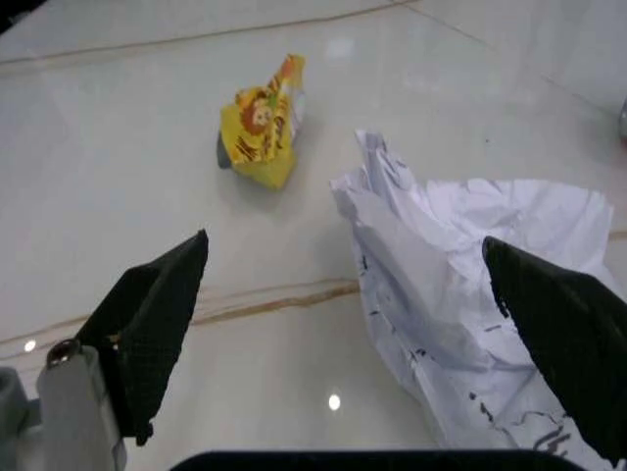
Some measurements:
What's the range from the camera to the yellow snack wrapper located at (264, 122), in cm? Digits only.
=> 24.1
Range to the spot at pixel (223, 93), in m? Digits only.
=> 0.326
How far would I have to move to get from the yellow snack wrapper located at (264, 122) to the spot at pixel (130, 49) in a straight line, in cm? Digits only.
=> 30.3
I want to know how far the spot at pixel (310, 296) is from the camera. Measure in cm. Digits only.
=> 19.1
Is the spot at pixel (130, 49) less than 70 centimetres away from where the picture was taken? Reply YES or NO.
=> YES
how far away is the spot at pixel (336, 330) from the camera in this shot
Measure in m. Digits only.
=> 0.178
